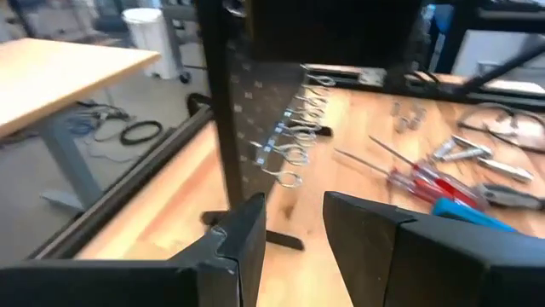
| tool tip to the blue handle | 12.6 inches |
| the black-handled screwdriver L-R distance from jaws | Right 11.9 inches |
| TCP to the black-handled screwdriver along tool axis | 9.3 inches |
